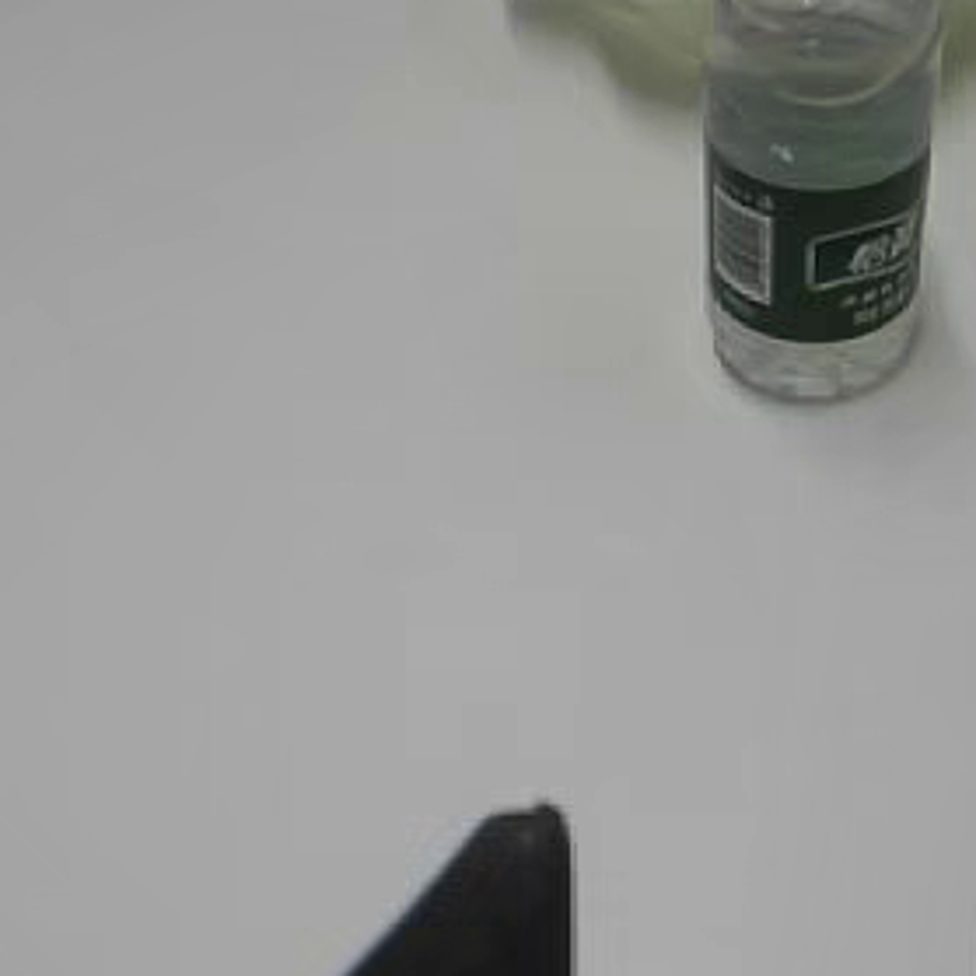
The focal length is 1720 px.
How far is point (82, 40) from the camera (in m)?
0.589
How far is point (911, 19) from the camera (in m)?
0.399
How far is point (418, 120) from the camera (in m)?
0.558
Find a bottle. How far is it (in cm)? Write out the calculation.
Location: (823, 36)
Endpoints: (712, 53), (935, 70)
Span in pixels = √((935 − 712)² + (70 − 53)²) = 224 px
Real span ≈ 5.3 cm
Distance from the camera = focal length × real span / span in pixels = 1720 × 5.3 / 224 = 40.7 cm
